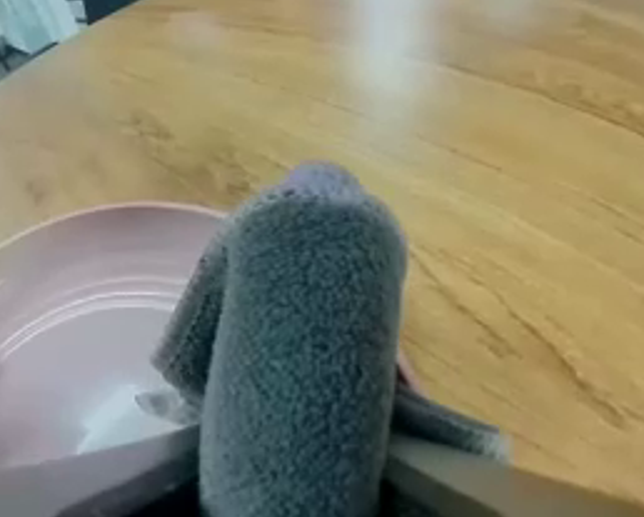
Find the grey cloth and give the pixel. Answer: column 295, row 380
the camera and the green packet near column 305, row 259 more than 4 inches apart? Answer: Green packet not visible.
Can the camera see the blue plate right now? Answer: Nope.
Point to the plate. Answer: column 38, row 343
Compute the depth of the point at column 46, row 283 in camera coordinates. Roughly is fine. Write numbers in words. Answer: Six inches.
